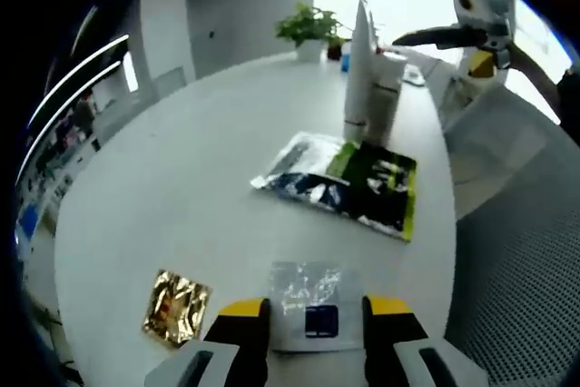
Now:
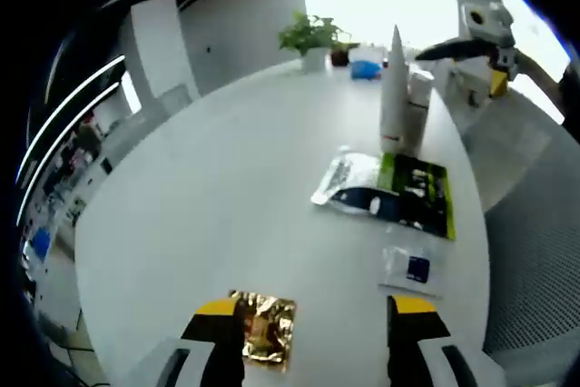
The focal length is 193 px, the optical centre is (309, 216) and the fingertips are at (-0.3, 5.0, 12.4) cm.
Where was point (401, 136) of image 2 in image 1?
[366, 122]
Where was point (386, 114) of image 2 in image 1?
[349, 96]
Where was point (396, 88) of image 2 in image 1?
[359, 66]
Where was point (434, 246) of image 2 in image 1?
[381, 246]
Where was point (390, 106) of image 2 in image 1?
[353, 87]
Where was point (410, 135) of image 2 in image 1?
[377, 122]
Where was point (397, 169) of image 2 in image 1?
[354, 157]
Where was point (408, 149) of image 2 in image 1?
[375, 138]
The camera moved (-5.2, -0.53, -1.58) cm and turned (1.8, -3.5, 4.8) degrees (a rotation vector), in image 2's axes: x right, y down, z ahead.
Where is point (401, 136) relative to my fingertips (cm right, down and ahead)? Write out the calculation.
In image 1: (366, 122)
Lens distortion: too large to triangulate
Depth ≈ 21.5 cm
Right of the camera ≈ 12.0 cm
Down from the camera ≈ -10.4 cm
From the fingertips = (right, down, depth) - fingertips = (12.0, -10.4, 21.5) - (-0.3, 5.0, 12.4) = (12.3, -15.4, 9.1) cm
Would the fingertips close on that exact spot? no
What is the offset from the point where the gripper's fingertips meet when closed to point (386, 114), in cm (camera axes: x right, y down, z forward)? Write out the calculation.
In image 1: (349, 96)
Lens distortion: too large to triangulate
Depth ≈ 20.0 cm
Right of the camera ≈ 9.5 cm
Down from the camera ≈ -12.5 cm
From the fingertips = (right, down, depth) - fingertips = (9.5, -12.5, 20.0) - (-0.3, 5.0, 12.4) = (9.8, -17.5, 7.6) cm
Would the fingertips close on that exact spot? no
